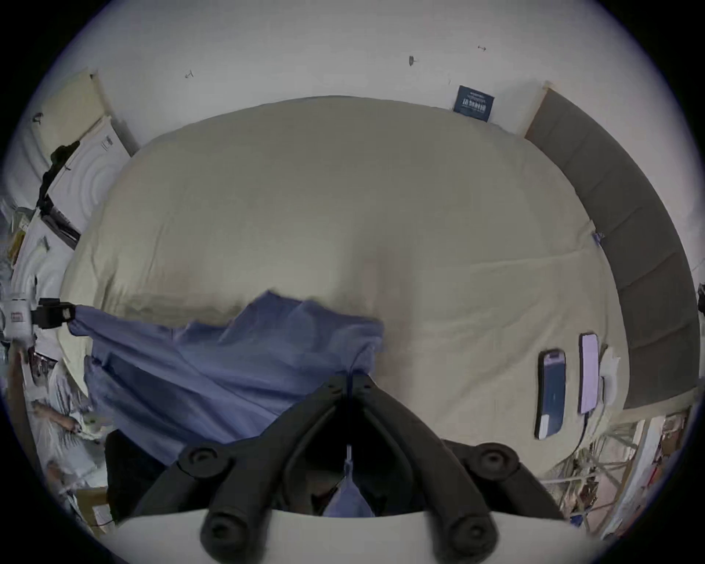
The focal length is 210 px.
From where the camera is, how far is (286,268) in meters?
0.29

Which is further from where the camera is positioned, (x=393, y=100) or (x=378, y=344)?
(x=393, y=100)

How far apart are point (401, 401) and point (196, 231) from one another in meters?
0.45

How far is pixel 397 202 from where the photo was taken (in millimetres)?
348

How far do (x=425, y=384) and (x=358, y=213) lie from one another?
276 millimetres

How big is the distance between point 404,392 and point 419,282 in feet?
0.50

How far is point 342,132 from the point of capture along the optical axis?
46.2cm

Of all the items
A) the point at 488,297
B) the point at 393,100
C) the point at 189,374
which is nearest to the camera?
the point at 189,374

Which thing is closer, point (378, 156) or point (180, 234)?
point (180, 234)

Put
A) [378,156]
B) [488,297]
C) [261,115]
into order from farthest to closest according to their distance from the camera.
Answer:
[261,115]
[378,156]
[488,297]

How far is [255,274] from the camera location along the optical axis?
0.29 metres

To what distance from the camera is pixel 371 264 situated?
299 mm

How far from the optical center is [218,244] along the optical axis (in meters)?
0.31

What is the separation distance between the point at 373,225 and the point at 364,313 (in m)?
0.14

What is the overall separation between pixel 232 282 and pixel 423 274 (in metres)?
0.29

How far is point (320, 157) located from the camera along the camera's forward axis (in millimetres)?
406

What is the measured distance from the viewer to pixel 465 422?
0.21 m

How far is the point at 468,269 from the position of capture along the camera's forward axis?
0.30 m

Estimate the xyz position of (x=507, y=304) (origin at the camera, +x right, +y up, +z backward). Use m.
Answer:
(0.248, -0.035, -0.275)

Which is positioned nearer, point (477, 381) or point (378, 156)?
point (477, 381)

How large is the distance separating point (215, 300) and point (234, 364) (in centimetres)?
11.6

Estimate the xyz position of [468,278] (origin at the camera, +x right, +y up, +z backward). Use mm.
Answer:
(179, 5, -291)

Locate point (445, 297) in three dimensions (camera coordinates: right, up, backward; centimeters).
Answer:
(13.3, -2.2, -28.0)
